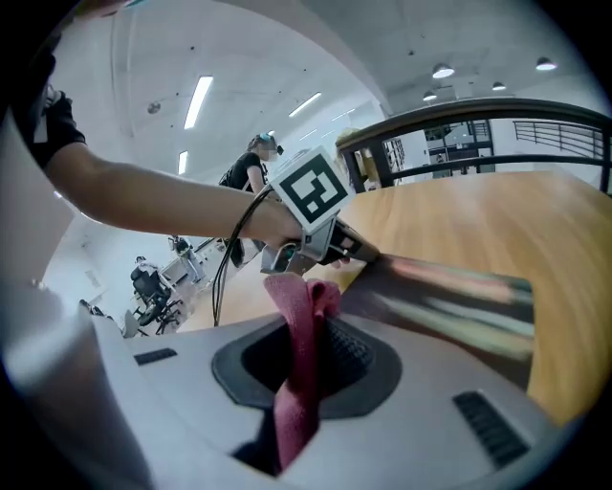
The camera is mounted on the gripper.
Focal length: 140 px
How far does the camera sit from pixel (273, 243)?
Roughly 7.6 in from the viewpoint.

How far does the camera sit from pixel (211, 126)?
Roughly 118.9 in from the viewpoint.

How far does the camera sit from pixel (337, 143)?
Roughly 24.3 in from the viewpoint.

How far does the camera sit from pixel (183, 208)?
Roughly 5.2 in from the viewpoint.

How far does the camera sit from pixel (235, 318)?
Roughly 10.1 in from the viewpoint.

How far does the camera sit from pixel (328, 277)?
Roughly 9.9 in from the viewpoint.

